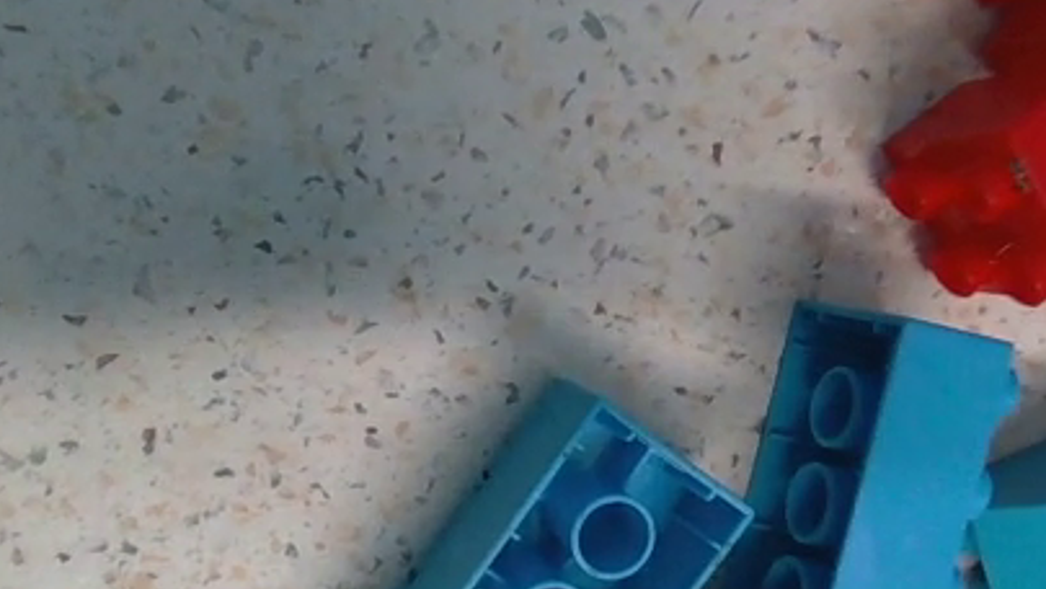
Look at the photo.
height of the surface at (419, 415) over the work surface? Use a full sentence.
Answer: Relative to the work surface, the height of the surface at (419, 415) is 0.000 m.
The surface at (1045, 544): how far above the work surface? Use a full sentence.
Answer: The surface at (1045, 544) is 0.019 m above the work surface.
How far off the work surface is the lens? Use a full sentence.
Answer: The lens's height over the work surface is 0.161 m.
